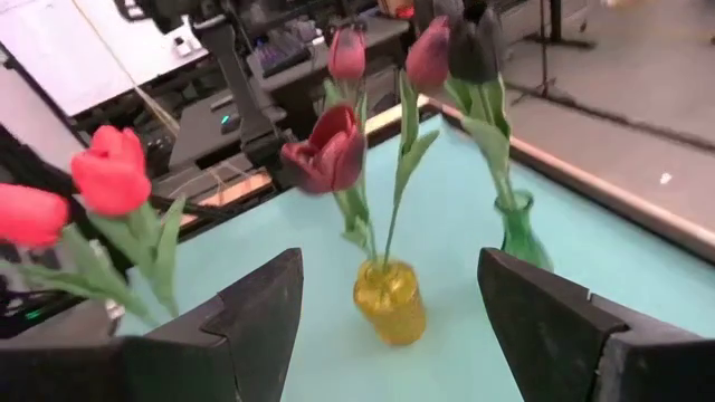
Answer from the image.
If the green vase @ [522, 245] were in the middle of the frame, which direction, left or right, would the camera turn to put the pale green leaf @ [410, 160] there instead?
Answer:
Left.
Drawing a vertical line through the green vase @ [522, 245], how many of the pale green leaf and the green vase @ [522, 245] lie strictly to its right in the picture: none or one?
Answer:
None.
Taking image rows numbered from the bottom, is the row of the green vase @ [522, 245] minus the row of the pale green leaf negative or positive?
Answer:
Negative.
